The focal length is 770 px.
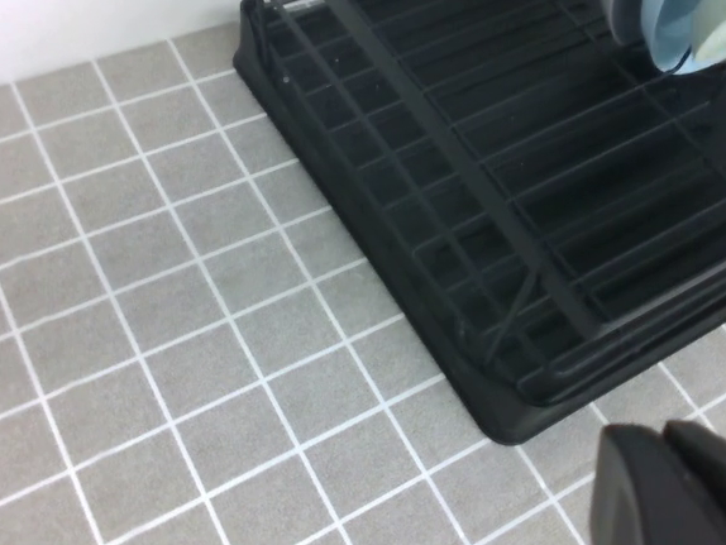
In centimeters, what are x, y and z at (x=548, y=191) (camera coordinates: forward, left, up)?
(47.2, -11.3, 4.9)

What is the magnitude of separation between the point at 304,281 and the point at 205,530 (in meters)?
0.146

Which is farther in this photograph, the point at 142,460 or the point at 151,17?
the point at 151,17

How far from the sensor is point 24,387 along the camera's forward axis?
1.252 ft

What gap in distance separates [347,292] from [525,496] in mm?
146

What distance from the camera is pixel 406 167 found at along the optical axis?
46.5 centimetres

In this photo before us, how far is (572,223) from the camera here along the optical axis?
462 mm

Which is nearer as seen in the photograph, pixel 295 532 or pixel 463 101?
pixel 295 532

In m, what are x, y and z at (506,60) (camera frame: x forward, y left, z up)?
(0.522, -0.096, 0.142)

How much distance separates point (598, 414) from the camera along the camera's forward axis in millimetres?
419

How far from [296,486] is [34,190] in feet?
0.749

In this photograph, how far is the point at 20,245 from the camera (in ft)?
1.389

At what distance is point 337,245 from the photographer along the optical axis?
0.455 meters

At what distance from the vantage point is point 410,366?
41.8 cm

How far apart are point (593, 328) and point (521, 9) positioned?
32.2 centimetres

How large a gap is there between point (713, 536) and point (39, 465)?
34.6 cm

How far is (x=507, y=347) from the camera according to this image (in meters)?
0.411

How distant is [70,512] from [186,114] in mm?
253

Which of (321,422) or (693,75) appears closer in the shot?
(321,422)

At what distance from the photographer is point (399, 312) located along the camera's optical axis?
0.436 meters

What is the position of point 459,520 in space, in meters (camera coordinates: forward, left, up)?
(0.379, -0.048, -0.123)
